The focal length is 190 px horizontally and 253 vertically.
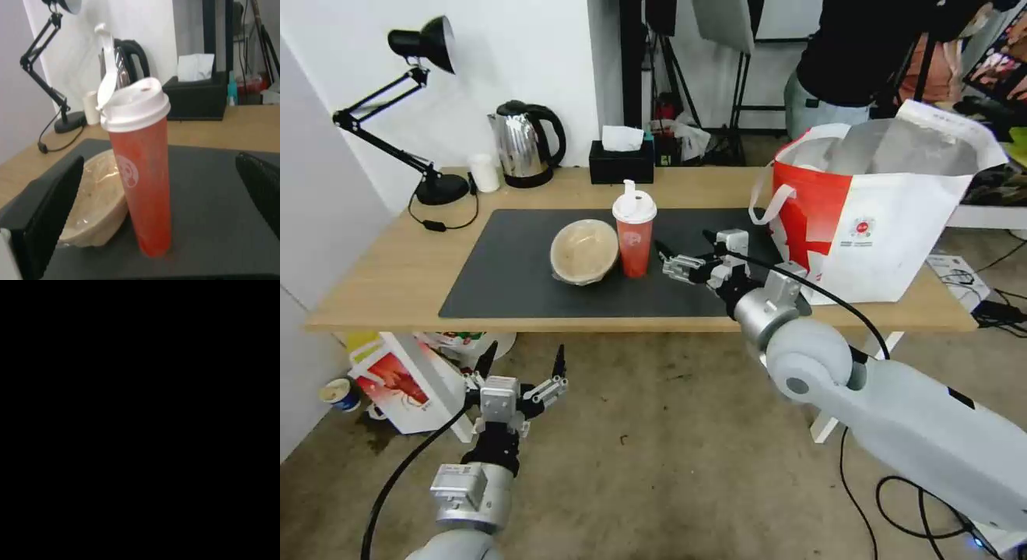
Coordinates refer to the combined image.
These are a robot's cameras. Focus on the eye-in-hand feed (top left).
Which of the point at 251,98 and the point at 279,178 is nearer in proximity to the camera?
the point at 279,178

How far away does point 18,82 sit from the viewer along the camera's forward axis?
1089 millimetres

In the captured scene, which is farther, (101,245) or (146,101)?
(101,245)

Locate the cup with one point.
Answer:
[141,167]

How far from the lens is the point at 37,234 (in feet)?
0.244

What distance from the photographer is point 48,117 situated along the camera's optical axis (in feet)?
4.010

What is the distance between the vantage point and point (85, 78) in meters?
1.017

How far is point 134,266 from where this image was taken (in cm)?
28.5

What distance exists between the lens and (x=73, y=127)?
0.827m

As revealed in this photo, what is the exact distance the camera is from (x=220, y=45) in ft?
2.483

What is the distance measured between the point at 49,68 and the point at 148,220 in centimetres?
110.8

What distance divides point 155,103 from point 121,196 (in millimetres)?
134

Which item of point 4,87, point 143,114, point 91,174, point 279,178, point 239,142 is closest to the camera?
point 279,178

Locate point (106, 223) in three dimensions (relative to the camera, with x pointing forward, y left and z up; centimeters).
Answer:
(30.1, 5.3, -10.0)

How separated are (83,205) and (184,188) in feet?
0.671

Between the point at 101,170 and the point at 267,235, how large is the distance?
0.313m

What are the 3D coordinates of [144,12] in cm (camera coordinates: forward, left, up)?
(72.5, -1.8, 36.7)

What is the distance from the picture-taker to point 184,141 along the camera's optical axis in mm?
551

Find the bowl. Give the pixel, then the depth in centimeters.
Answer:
(92, 202), 37.6 centimeters
